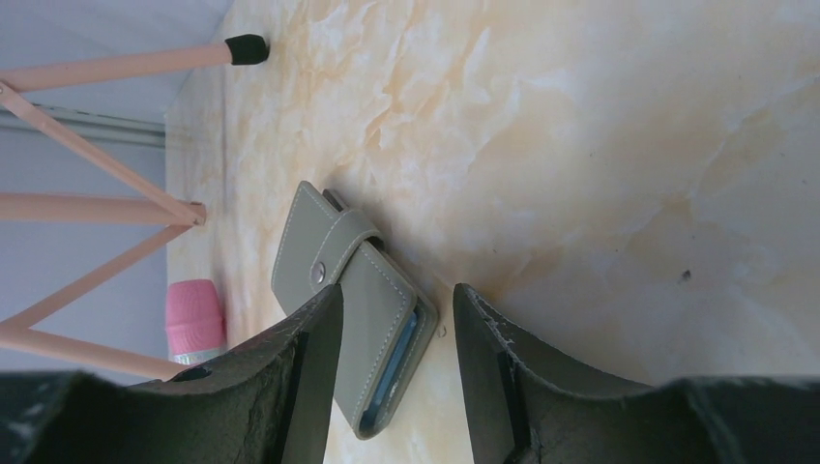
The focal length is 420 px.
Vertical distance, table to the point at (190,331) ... 1.2 inches
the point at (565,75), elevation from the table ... 0.0 inches
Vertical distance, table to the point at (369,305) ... 0.7 inches
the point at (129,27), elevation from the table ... 2.6 inches
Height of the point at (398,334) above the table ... 0.6 inches
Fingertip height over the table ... 0.8 inches
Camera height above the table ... 4.5 inches
